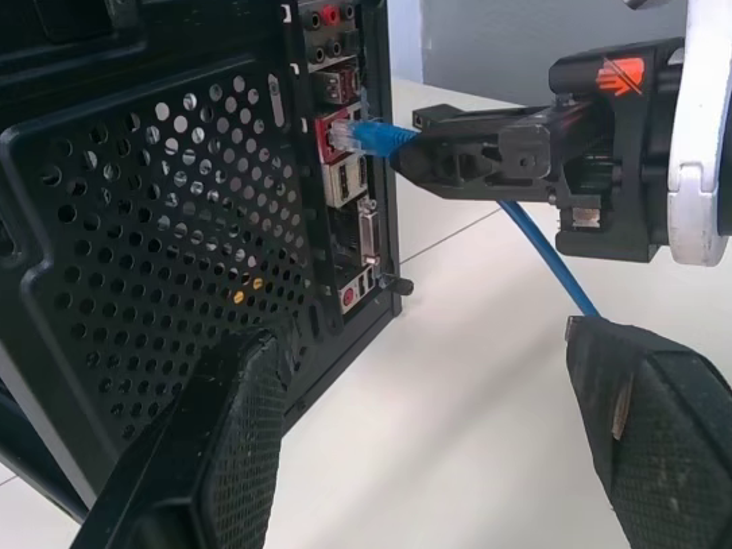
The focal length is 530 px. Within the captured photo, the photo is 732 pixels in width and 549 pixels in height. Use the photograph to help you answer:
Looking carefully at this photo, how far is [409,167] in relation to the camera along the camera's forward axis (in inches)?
7.94

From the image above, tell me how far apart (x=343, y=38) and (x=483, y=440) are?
0.625 feet

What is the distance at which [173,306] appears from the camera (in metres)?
0.182

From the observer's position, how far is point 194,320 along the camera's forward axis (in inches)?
7.57

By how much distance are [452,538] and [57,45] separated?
0.687 ft

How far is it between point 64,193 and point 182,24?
6.1 centimetres

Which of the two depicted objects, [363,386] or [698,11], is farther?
[363,386]

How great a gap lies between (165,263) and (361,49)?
0.418 ft

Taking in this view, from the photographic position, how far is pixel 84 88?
14.0cm

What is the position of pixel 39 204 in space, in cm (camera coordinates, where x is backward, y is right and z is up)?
(-13.8, -8.3, 1.8)

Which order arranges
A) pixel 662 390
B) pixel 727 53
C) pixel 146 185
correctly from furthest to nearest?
pixel 146 185, pixel 727 53, pixel 662 390

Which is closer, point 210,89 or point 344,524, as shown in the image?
point 210,89

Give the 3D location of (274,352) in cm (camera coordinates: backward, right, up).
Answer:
(-9.0, -1.5, -1.3)

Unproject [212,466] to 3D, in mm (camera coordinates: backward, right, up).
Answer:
(-62, -18, -22)

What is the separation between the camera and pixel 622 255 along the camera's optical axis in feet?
0.500

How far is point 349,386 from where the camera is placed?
29.3cm

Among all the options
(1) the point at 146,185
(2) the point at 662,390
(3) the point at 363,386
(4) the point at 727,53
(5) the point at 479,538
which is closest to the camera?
(2) the point at 662,390

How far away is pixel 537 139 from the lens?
12.2 centimetres

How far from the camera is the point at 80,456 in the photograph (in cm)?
16.7

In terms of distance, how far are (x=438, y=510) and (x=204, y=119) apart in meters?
0.177

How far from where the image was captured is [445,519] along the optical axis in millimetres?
216

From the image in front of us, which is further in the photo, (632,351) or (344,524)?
(344,524)

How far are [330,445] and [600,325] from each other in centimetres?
19.4
